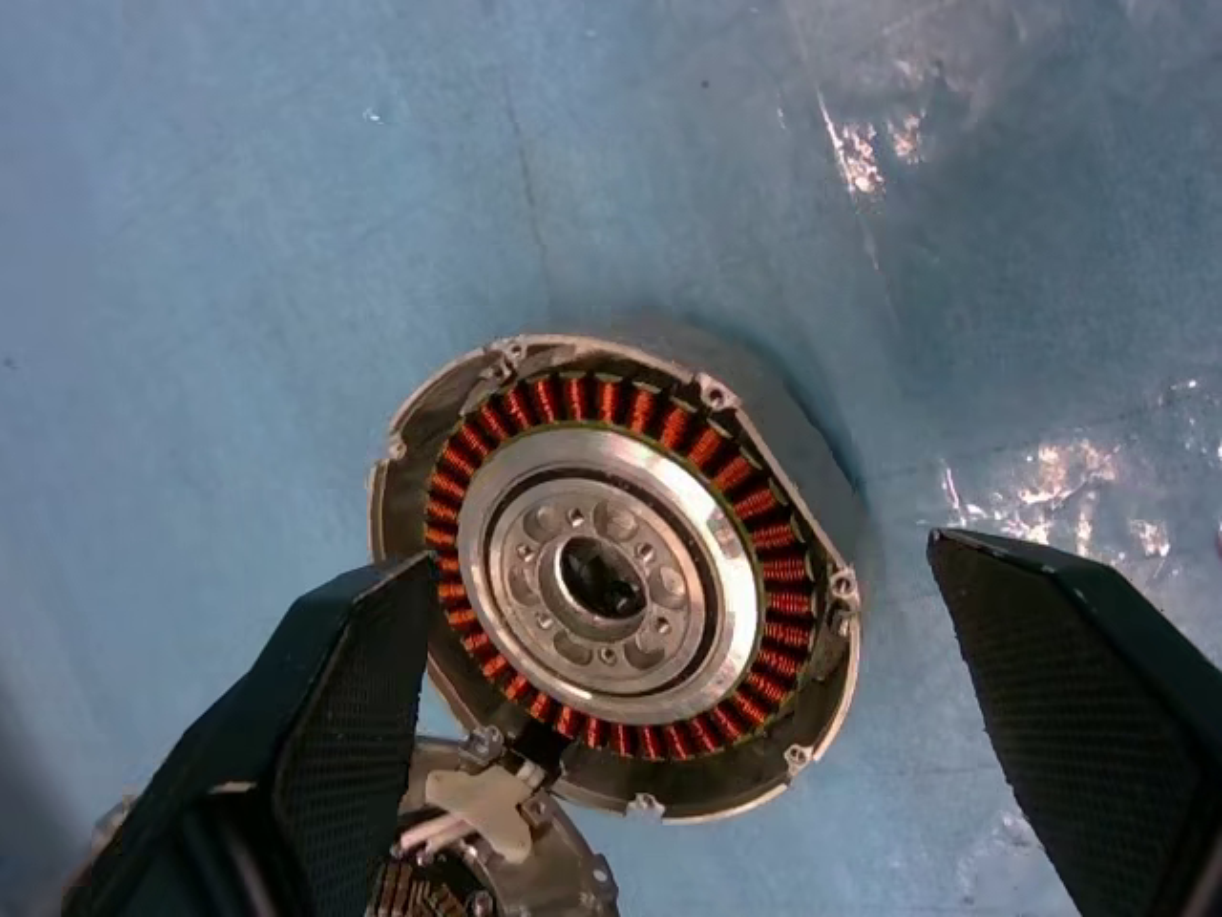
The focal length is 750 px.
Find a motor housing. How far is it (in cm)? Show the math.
Location: (613, 575)
Edge pixels: (519, 335), (753, 803)
Size in the image = sqrt((753 - 519)**2 + (803 - 335)**2) = 523 px
True size ~ 10.0 cm
Depth = focal length * true size / size in the image = 750 * 10.0 / 523 = 14.3 cm
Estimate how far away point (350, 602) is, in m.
0.078
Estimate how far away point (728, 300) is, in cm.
14.1
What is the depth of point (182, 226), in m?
0.195
